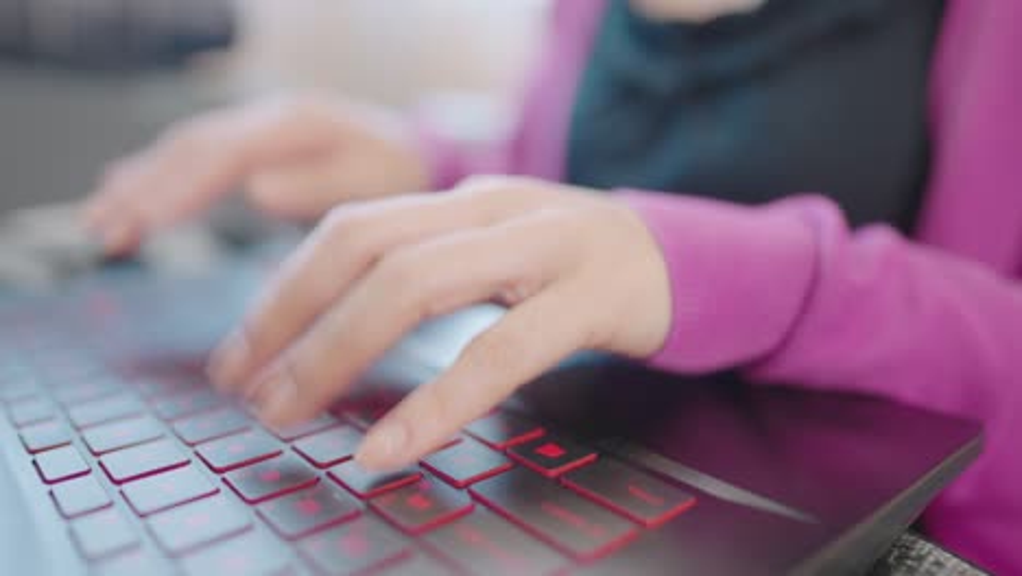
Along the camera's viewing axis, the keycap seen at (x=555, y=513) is 30.7cm out.
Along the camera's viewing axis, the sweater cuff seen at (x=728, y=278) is 39.0cm out.
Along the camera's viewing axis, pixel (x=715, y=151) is 52.3cm out.
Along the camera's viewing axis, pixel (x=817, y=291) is 40.4cm out.
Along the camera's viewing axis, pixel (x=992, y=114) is 47.0cm out.
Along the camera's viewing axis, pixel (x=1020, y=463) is 40.7cm out.
